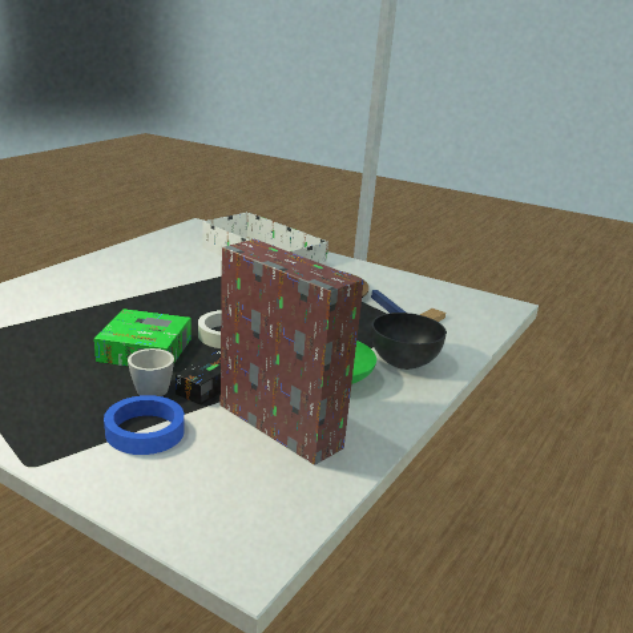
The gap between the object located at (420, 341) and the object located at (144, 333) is 28.4 centimeters.
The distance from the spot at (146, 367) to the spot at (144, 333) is 8.0 centimeters.
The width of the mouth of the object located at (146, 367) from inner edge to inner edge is 5.5 centimeters.
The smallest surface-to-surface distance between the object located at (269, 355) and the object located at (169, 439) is 6.5 centimeters.
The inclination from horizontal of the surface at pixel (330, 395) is 90 deg.
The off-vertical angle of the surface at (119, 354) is 0 deg.
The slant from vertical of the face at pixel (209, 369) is 89 deg.
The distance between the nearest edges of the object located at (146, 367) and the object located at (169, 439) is 2.6 centimeters.
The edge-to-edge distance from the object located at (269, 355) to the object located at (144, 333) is 12.0 centimeters.
